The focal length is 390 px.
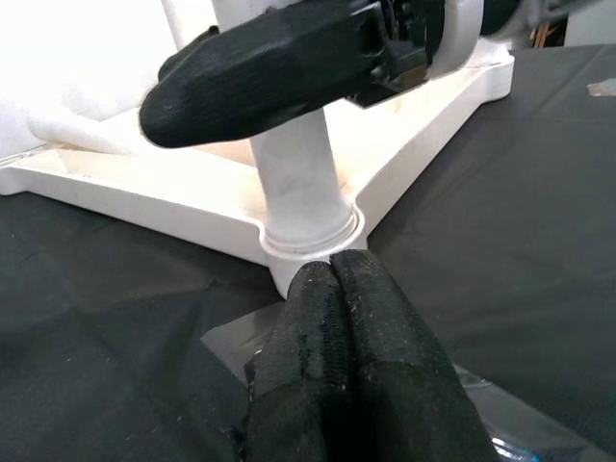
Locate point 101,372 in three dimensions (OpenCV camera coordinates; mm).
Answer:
(-101, 69, 189)

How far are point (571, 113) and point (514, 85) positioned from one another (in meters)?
0.10

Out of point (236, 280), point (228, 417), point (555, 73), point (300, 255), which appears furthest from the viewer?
point (555, 73)

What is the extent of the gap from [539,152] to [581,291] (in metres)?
0.16

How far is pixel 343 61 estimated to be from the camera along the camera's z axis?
0.11 metres

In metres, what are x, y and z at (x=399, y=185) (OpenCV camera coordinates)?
(0.062, -0.031, 0.258)

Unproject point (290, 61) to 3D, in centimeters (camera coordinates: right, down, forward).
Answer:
(-0.5, -4.8, 10.8)

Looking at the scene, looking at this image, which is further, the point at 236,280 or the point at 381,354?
the point at 236,280

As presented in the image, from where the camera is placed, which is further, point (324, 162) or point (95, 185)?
point (95, 185)

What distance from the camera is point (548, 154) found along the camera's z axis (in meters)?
0.28

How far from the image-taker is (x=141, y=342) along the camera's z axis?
201mm

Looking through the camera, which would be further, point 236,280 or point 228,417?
point 236,280

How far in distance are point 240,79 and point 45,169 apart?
17.62 inches

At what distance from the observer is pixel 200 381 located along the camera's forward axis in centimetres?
17.1

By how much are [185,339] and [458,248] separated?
0.501 ft

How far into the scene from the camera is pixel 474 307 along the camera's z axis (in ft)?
0.57

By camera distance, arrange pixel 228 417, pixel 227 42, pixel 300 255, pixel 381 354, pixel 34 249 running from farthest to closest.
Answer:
pixel 34 249
pixel 300 255
pixel 228 417
pixel 227 42
pixel 381 354

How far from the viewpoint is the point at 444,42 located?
0.13 metres

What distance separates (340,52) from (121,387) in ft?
0.56

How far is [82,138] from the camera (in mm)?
439

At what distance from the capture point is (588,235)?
0.20 meters

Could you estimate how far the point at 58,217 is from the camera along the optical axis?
38.1cm

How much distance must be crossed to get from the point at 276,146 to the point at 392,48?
0.206 ft
